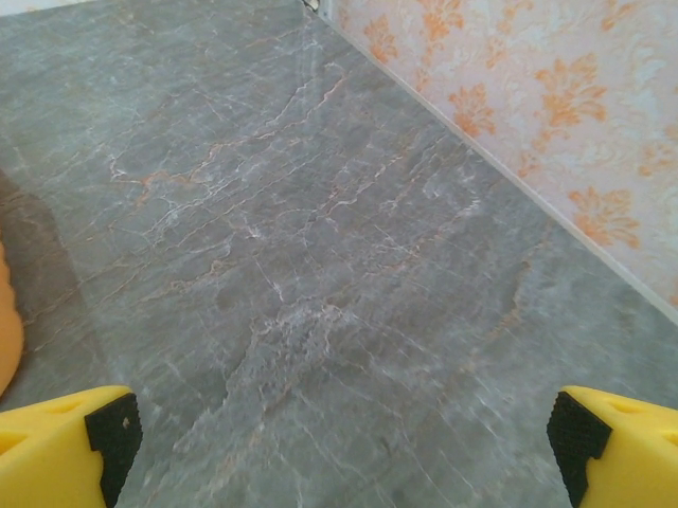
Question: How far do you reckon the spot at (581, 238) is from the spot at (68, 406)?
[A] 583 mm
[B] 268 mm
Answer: B

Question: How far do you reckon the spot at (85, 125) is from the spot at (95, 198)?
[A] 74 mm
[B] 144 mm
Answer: A

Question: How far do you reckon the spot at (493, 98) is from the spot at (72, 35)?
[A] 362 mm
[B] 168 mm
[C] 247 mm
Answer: A

